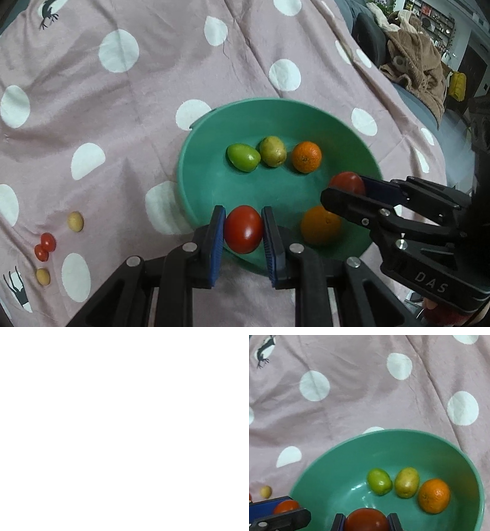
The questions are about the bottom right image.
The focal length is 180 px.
distance from the green fruit at pixel x=379, y=481 to the red tomato at pixel x=285, y=506: 13.4 cm
more distant: the red tomato at pixel x=285, y=506 or the yellow-green fruit at pixel x=406, y=482: the yellow-green fruit
the surface at x=313, y=401 depth value: 37.8 cm
point-to-point distance the surface at x=485, y=367–the yellow-green fruit at pixel x=406, y=482: 28.4 cm
viewer distance to the green fruit at pixel x=379, y=481: 23.4 cm
the surface at x=367, y=470 / the surface at x=423, y=489 distance: 9.7 cm
farther target (the surface at x=485, y=367, the surface at x=273, y=394): the surface at x=273, y=394
the surface at x=385, y=496 camera depth: 23.8 cm
